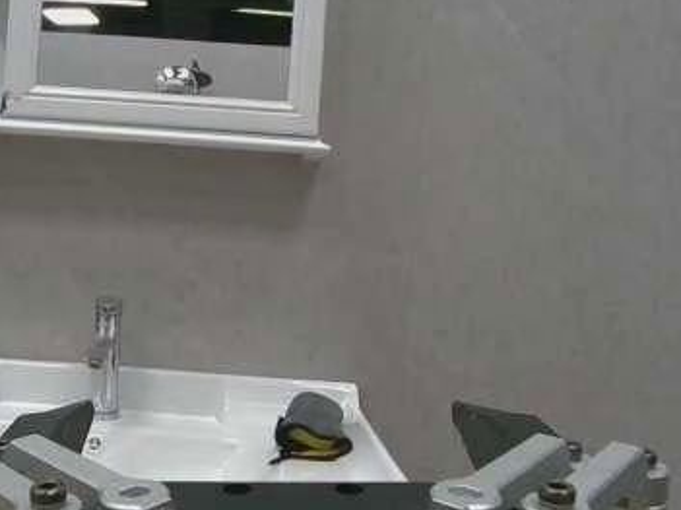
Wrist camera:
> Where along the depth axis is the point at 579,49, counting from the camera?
Around 1.32 metres.
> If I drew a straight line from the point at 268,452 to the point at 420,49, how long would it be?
Around 0.70 metres.
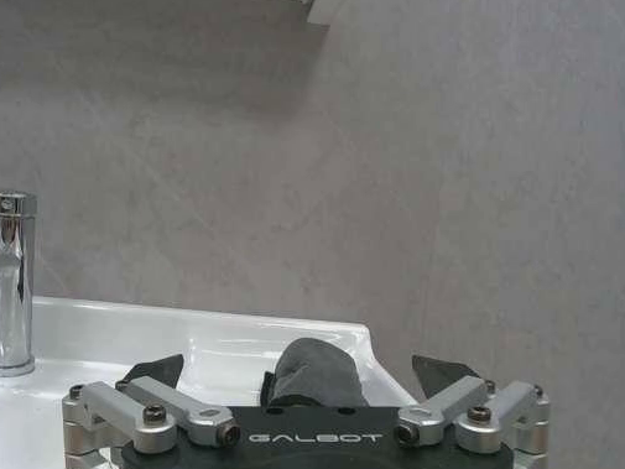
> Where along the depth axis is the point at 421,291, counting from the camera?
Around 0.64 metres.
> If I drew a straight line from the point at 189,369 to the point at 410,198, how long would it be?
Around 0.34 metres.
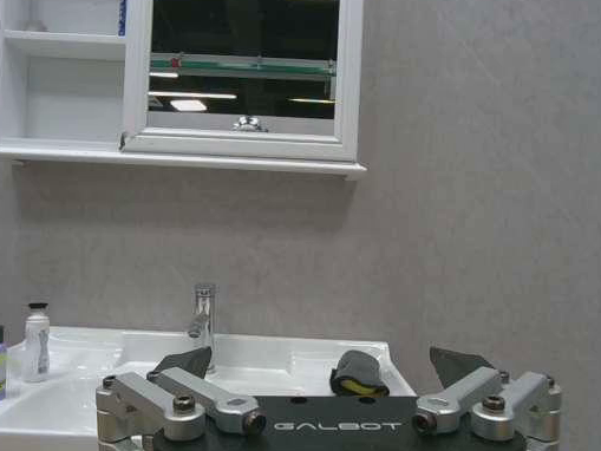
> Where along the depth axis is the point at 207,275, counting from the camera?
Around 1.05 metres.
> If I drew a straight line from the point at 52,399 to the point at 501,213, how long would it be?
Around 1.01 metres.
